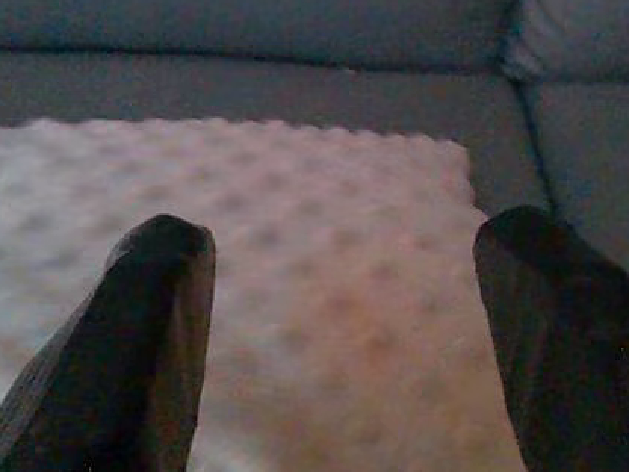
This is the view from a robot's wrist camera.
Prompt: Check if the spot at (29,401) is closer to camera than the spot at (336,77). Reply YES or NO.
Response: YES.

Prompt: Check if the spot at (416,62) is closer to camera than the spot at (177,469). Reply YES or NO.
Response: NO.

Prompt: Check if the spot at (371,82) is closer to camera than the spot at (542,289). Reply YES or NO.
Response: NO.

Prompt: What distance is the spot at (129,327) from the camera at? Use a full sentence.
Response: The spot at (129,327) is at a depth of 6.6cm.

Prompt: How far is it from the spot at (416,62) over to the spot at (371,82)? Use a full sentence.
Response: The Euclidean distance from the spot at (416,62) to the spot at (371,82) measures 4.3cm.

